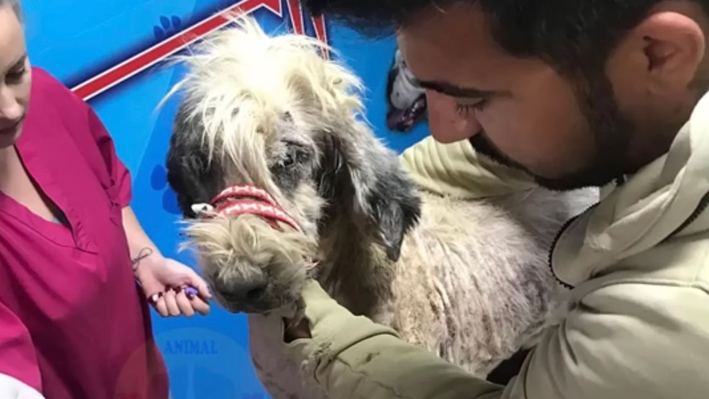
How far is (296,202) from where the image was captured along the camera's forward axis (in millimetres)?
1075

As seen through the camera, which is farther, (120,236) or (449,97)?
(120,236)

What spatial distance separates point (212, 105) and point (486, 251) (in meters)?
0.48

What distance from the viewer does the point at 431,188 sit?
130 centimetres

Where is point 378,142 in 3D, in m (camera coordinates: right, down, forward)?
(0.03, -0.08, 1.20)

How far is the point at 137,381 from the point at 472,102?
73 centimetres

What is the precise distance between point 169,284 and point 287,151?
267 millimetres

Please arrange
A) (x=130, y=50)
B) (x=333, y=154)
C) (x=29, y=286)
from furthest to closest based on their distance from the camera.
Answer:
(x=130, y=50) → (x=333, y=154) → (x=29, y=286)

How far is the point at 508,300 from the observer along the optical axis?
1.23 metres

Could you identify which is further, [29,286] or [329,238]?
[329,238]

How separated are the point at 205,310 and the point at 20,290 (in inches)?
10.4

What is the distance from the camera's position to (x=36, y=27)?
1.59 meters

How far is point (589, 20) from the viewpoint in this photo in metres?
0.57

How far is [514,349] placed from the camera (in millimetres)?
1194

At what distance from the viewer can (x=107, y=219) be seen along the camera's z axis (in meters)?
1.07

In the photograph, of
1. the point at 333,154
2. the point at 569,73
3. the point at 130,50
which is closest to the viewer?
the point at 569,73

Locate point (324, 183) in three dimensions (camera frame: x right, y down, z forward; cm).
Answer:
(-4, -2, 114)

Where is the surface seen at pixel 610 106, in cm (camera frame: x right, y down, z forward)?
(20, -7, 63)

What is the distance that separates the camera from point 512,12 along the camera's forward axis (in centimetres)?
58

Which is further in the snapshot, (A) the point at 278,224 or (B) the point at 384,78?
(B) the point at 384,78

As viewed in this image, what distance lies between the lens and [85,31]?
167 cm

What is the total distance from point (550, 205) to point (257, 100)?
1.65ft

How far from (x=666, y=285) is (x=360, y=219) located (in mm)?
597
